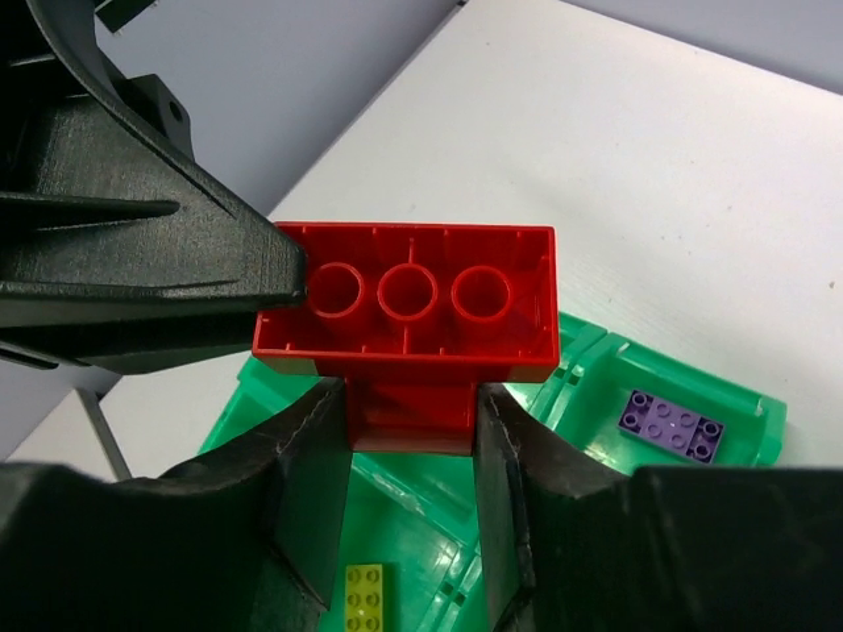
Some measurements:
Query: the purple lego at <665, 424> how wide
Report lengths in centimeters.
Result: Measured across, the purple lego at <665, 424> comes to 3.0 cm.
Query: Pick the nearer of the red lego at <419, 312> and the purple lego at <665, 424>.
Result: Depth-wise, of the red lego at <419, 312> and the purple lego at <665, 424>, the nearer is the red lego.
